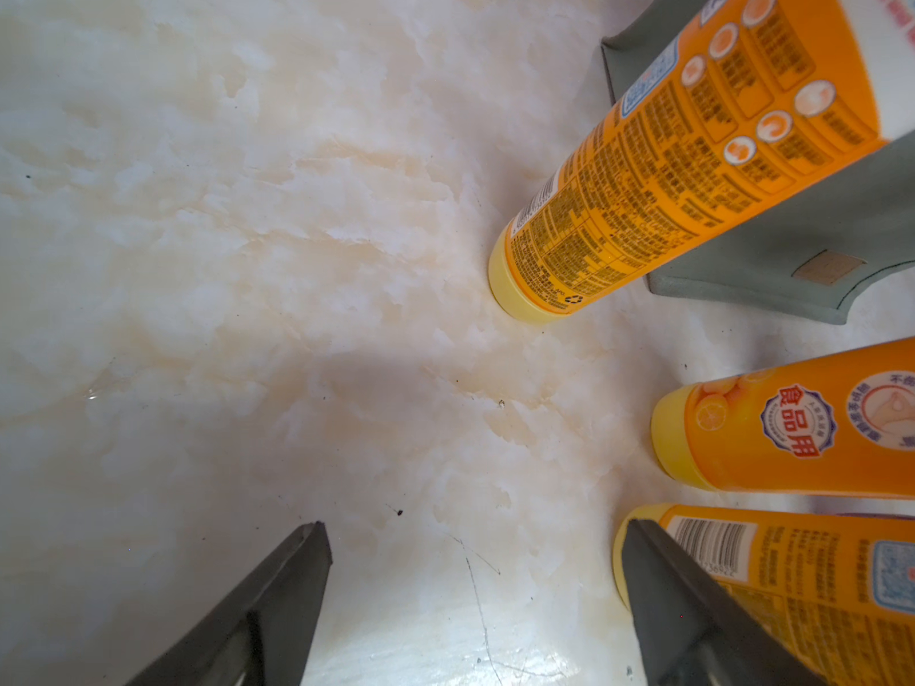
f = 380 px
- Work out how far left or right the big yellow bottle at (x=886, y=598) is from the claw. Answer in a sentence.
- The left-right offset of the big yellow bottle at (x=886, y=598) with respect to the end effector is 10.5 centimetres right.
